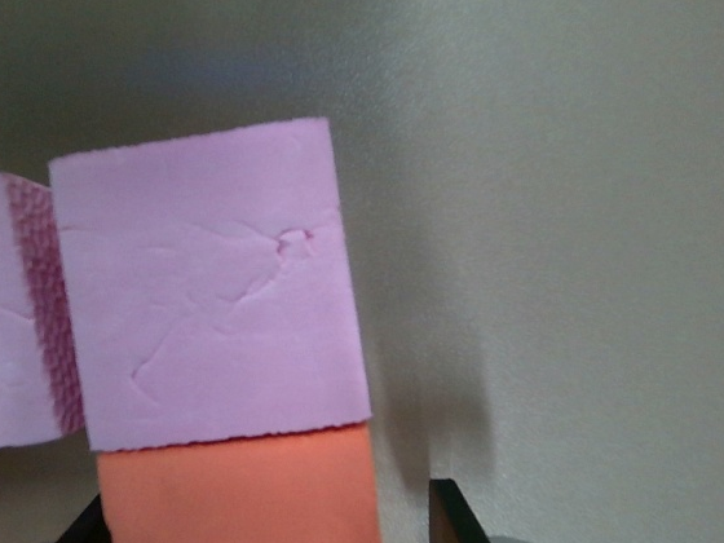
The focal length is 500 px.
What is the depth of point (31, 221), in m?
0.11
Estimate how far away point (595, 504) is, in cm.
15.7
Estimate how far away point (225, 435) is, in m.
0.10
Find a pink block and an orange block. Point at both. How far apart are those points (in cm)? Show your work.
Pink block: at (202, 243), depth ≈ 10.2 cm
Orange block: at (254, 525), depth ≈ 10.1 cm
Difference across the image ≈ 5.8 cm
Depth difference = 10.2 − 10.1 = 0.1 cm
Distance = √(difference across the image² + depth difference²) = √(5.8² + 0.1²) = 5.8 cm
